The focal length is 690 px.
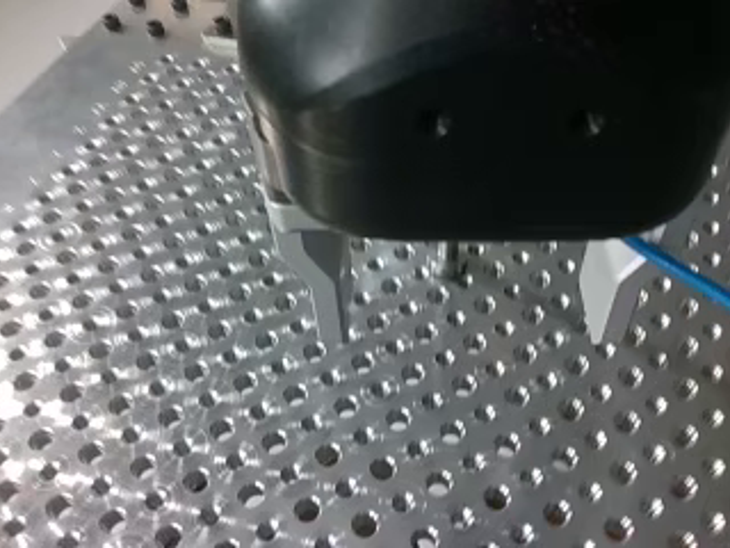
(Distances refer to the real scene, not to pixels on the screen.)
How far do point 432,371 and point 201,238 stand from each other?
0.123m

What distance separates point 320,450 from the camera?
246 millimetres

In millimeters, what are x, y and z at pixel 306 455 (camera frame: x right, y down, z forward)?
(-20, 64, 244)

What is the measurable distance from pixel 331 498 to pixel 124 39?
0.316 meters

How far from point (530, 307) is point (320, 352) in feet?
0.287

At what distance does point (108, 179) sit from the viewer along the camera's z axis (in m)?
0.350

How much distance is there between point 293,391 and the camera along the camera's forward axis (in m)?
0.264

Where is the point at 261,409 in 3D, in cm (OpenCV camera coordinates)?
(-3.8, 5.0, 25.9)

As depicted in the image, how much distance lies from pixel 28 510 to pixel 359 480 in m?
0.110

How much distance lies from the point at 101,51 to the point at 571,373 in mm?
328

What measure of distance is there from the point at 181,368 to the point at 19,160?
0.524 ft

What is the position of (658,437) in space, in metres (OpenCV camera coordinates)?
(0.105, 0.058, 0.240)

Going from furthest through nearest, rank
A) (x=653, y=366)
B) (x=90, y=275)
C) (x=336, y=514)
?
(x=90, y=275)
(x=653, y=366)
(x=336, y=514)

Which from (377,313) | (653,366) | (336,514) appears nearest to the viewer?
(336,514)

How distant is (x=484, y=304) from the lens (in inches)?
11.15

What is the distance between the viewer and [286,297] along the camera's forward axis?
0.961 ft

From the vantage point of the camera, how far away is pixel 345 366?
268mm

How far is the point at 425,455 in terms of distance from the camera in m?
0.241

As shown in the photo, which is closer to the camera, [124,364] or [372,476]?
[372,476]

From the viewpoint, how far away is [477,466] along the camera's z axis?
237 millimetres

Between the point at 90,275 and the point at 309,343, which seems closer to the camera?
the point at 309,343

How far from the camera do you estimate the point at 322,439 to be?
0.248m

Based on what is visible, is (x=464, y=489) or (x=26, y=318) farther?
(x=26, y=318)
